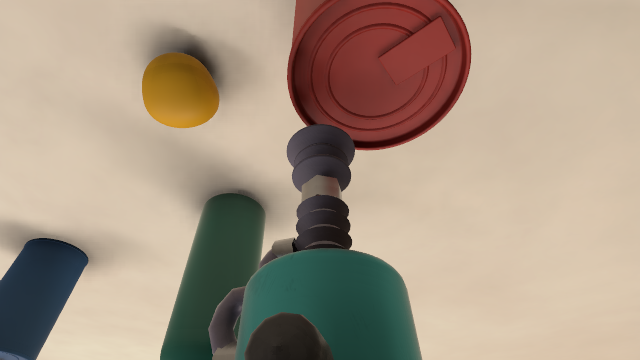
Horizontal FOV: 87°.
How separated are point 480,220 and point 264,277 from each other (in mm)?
366

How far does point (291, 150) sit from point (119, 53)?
0.194 meters

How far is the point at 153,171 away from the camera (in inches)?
12.62

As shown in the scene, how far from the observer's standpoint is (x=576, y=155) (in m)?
0.316

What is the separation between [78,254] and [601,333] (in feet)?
2.823

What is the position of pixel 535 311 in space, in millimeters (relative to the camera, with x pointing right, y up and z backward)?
(352, -215, -556)

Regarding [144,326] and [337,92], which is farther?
[144,326]

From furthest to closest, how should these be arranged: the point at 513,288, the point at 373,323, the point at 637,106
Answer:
the point at 513,288 > the point at 637,106 > the point at 373,323

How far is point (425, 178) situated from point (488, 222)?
0.371ft

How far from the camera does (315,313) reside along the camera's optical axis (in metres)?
0.062

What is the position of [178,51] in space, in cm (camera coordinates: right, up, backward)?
(-10.0, 9.1, -24.0)

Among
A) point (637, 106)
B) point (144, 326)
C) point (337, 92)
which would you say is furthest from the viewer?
point (144, 326)

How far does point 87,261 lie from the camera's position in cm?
42.1

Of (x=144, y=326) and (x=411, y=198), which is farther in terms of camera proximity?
(x=144, y=326)

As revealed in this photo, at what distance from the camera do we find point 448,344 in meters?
0.655

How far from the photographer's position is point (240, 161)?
31.4 centimetres

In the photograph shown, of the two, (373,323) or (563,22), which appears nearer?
(373,323)

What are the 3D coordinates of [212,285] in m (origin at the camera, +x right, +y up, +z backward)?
(-0.085, -0.083, -0.268)

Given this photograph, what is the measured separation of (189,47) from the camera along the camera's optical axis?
0.238 metres

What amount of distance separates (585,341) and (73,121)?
885mm

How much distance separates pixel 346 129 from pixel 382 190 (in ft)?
0.679

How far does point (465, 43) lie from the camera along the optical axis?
11.8cm

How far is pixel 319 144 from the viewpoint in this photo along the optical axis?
11.3 centimetres
